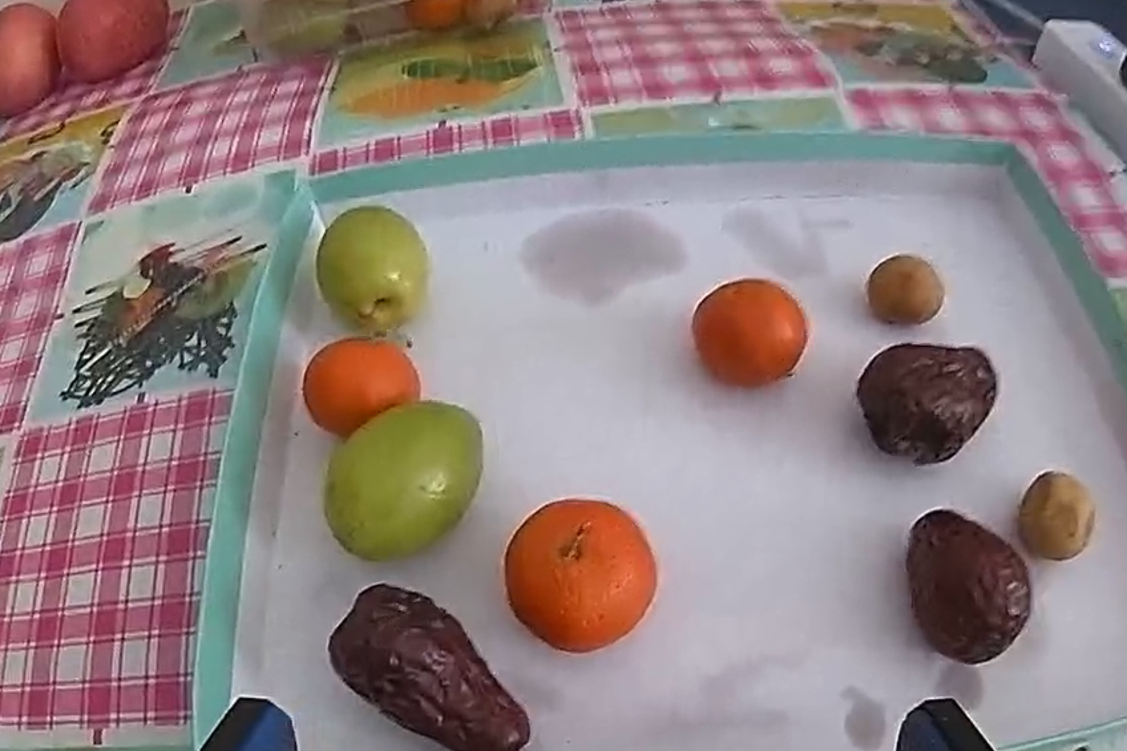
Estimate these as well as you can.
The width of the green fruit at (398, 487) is 0.049 meters.
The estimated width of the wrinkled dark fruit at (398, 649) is 0.027 meters.
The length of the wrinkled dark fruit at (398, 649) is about 0.053 meters.
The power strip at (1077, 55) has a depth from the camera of 0.334 meters.
